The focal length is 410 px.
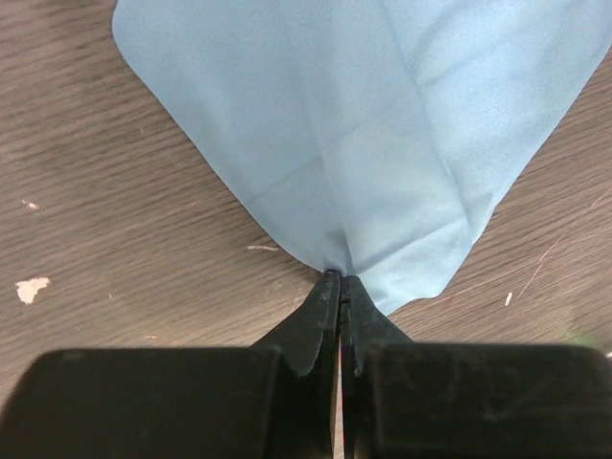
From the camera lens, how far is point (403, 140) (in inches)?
4.97

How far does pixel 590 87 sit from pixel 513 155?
0.034 metres

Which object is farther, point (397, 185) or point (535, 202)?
point (535, 202)

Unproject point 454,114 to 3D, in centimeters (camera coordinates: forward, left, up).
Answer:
(12.6, -4.7, 3.6)

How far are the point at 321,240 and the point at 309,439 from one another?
8.6 cm

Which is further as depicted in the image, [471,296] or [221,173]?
[471,296]

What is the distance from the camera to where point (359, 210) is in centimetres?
13.6

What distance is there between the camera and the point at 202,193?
119 millimetres

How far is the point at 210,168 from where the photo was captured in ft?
0.381

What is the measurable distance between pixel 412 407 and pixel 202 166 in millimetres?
97

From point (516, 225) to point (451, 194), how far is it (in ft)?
0.133

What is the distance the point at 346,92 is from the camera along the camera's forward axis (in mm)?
114

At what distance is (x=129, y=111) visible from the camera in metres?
0.103

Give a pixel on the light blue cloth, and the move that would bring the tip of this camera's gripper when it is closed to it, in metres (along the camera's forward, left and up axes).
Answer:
[360, 116], offset (-0.030, -0.004, 0.052)

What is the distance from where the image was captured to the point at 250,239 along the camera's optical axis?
0.132 metres

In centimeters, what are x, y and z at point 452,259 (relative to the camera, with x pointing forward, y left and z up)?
(16.0, -5.8, -1.2)

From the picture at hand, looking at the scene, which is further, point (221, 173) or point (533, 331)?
point (533, 331)

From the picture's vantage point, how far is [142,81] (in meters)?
0.100
